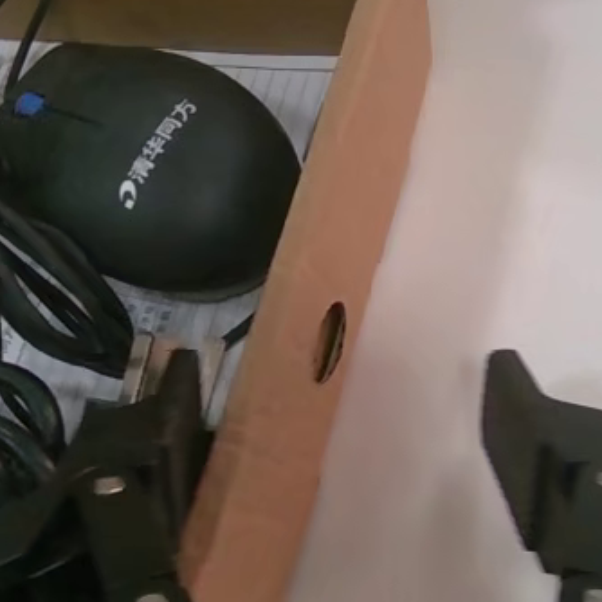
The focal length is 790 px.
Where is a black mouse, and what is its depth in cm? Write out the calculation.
Pixel: (143, 152)
Edge pixels: (104, 273), (177, 54)
Span in pixels = sqrt((177 - 104)**2 + (273 - 54)**2) = 231 px
Real span ~ 5.9 cm
Distance = focal length * real span / span in pixels = 790 * 5.9 / 231 = 20.2 cm
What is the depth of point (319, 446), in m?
0.19
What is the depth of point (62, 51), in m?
0.22
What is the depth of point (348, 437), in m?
0.20
